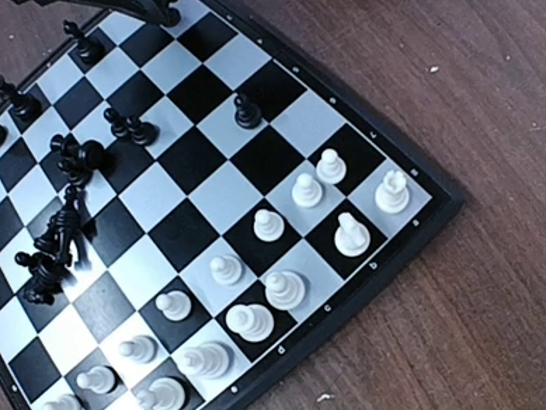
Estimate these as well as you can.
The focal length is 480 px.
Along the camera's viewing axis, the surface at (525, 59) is 27.6 cm out.
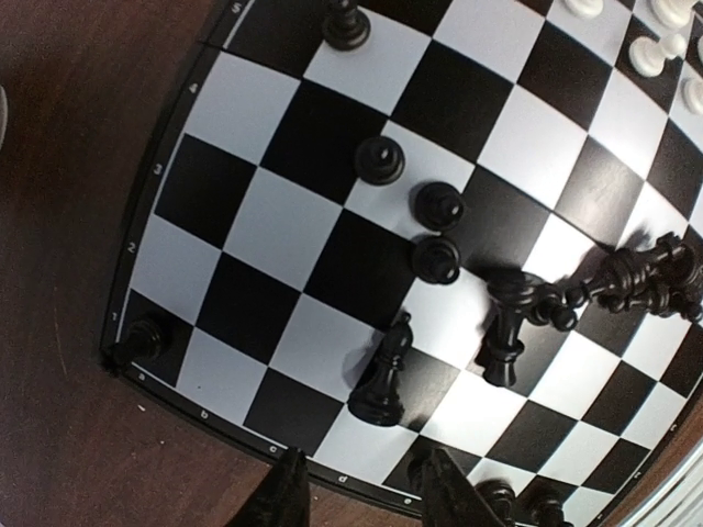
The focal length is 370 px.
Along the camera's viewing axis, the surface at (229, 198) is 11.8 cm out.
